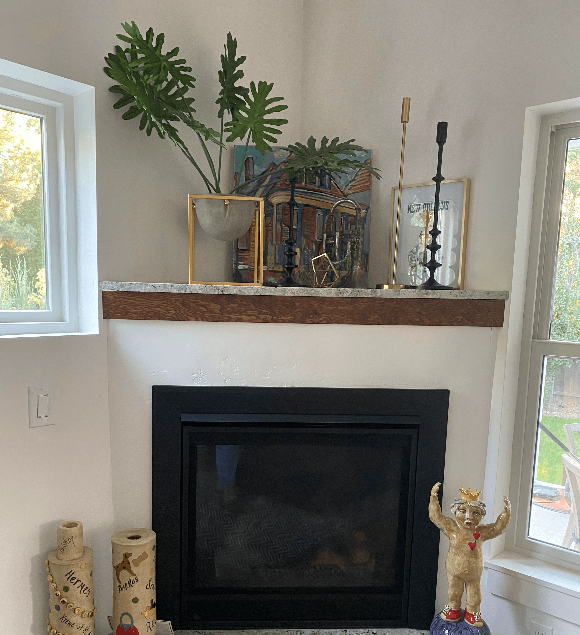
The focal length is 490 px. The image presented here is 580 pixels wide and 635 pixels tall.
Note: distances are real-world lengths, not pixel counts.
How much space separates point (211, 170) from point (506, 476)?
158 centimetres

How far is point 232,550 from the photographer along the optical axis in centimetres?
168

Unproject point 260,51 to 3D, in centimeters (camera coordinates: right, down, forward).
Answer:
(-12, -107, 198)

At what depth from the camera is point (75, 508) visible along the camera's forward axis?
154 centimetres

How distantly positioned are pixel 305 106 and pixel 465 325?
3.89ft

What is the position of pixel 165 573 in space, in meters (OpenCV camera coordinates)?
(-0.41, 0.85, 1.62)

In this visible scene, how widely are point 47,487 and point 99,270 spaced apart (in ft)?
2.24

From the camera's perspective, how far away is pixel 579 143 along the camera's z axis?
166 centimetres

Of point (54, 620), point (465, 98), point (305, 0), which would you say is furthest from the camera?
point (305, 0)

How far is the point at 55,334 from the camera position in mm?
1545

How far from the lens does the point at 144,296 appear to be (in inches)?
60.5

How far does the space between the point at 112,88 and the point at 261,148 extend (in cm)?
51

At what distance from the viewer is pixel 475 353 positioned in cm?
168

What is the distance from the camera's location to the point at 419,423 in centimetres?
166

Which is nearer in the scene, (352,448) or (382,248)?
(352,448)

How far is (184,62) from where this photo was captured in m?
1.60

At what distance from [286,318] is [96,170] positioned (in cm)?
77

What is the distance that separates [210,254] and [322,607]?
133 centimetres

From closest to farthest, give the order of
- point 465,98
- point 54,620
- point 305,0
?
point 54,620
point 465,98
point 305,0

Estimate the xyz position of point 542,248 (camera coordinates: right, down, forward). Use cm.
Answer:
(88, -24, 173)

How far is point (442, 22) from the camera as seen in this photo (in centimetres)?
181

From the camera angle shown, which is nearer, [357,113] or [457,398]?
[457,398]

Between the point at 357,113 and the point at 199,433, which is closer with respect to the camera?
the point at 199,433
